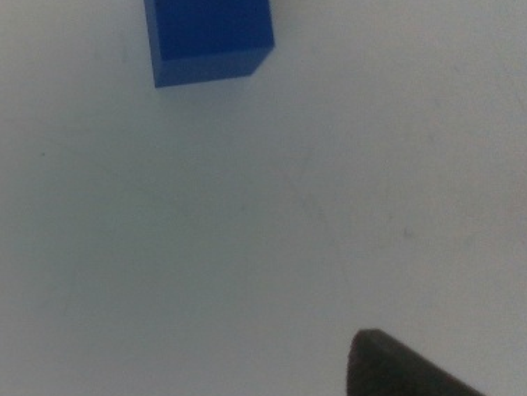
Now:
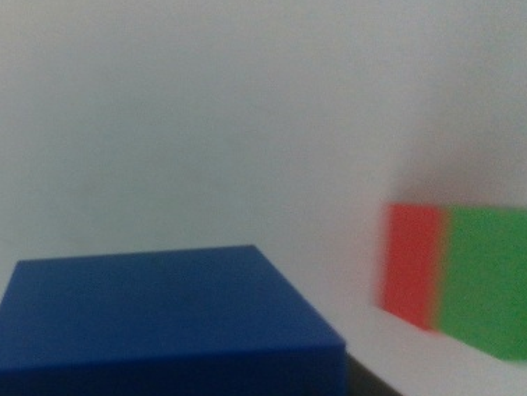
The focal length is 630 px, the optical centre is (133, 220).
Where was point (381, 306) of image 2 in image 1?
out of view
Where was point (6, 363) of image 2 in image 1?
on the gripper
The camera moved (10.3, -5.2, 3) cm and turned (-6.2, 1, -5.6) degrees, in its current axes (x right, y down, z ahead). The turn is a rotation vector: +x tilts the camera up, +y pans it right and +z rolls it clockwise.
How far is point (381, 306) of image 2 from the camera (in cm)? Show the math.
Same point in image 1: out of view, so can't triangulate
Estimated depth ≈ 29.7 cm
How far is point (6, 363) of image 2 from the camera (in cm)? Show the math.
Same point in image 1: it moves with the camera, so can't triangulate
Estimated depth ≈ 10.1 cm
